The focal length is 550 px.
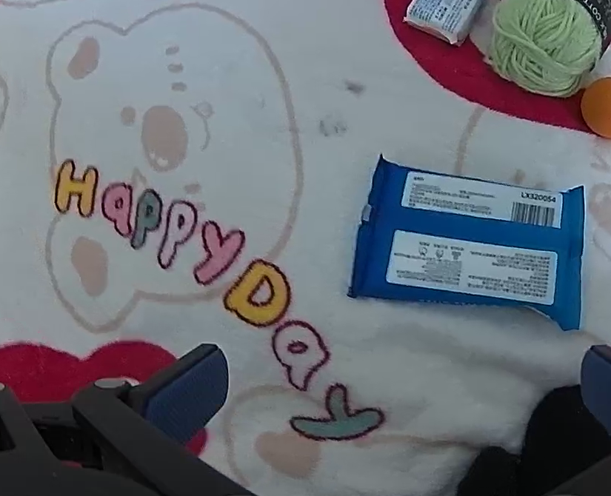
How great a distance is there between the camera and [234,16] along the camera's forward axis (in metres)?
0.37

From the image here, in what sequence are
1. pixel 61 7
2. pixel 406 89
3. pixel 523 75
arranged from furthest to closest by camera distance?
pixel 61 7, pixel 406 89, pixel 523 75

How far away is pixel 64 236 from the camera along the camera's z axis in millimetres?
338

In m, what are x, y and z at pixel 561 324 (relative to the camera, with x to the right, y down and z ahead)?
(0.133, 0.042, 0.265)

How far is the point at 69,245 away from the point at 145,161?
7.4cm

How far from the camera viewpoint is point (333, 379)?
28.9 centimetres

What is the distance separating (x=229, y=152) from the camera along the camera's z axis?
34.1cm

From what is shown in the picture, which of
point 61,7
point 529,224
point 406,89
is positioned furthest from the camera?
point 61,7

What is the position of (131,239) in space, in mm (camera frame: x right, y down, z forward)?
(-108, -4, 331)

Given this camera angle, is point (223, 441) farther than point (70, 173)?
No

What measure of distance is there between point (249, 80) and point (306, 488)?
0.25m

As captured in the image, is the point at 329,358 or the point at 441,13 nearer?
the point at 329,358

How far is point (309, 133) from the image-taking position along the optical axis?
13.31 inches

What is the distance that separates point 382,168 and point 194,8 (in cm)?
19.6

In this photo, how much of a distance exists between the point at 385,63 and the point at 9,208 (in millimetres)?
278

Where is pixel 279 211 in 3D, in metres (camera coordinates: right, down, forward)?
(-0.015, -0.021, 0.323)

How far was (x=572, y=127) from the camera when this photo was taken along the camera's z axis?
316mm

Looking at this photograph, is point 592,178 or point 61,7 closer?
point 592,178

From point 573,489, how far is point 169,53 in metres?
0.38

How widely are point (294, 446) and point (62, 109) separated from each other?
27.9cm

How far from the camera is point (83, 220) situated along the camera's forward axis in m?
0.34

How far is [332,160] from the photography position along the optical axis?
0.33 meters

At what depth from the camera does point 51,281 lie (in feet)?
1.08
